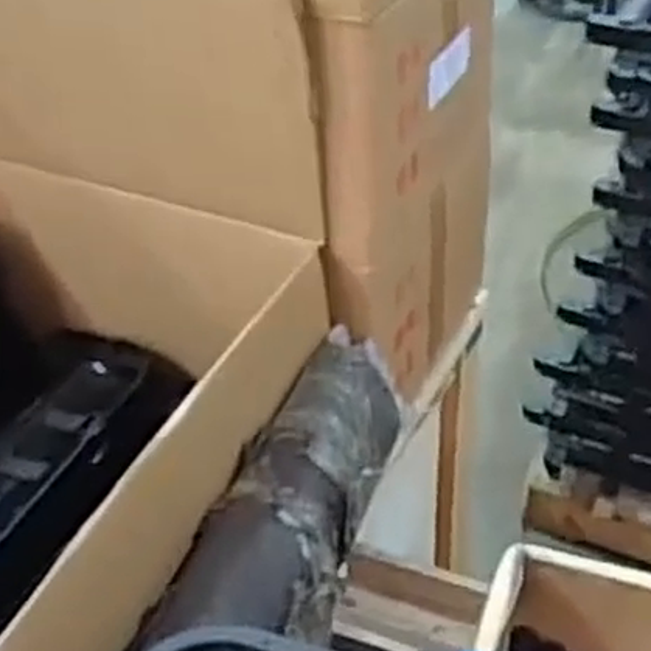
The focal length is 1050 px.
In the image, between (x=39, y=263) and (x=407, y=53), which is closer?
(x=407, y=53)

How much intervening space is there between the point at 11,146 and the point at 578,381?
3.605 ft

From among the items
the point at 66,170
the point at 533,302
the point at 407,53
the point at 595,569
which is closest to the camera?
the point at 595,569

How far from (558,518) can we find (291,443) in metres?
1.084

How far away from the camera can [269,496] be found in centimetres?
88.7

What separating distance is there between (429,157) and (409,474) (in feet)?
1.782

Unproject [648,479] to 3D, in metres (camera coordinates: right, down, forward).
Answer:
(0.591, 0.278, 1.959)

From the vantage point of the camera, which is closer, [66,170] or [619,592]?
[619,592]

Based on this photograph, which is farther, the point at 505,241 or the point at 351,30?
the point at 505,241

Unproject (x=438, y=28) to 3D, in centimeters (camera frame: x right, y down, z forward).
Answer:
(10.8, -28.3, 97.7)

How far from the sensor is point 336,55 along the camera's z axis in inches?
34.29

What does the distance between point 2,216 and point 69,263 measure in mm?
96

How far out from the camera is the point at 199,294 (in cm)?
112.3

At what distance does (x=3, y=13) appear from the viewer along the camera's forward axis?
99.6cm

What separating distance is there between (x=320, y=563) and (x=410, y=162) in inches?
15.54

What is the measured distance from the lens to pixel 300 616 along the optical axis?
0.819m

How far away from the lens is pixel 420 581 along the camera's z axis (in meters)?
1.086

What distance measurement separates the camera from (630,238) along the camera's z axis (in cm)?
152.0

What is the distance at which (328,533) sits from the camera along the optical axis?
2.902 feet

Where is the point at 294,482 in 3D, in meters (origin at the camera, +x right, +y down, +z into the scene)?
(-0.026, 0.131, 0.900)

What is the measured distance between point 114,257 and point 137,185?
0.349 feet

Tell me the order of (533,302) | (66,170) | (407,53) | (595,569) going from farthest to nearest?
(533,302), (66,170), (407,53), (595,569)

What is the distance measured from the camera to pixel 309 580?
83.9 cm
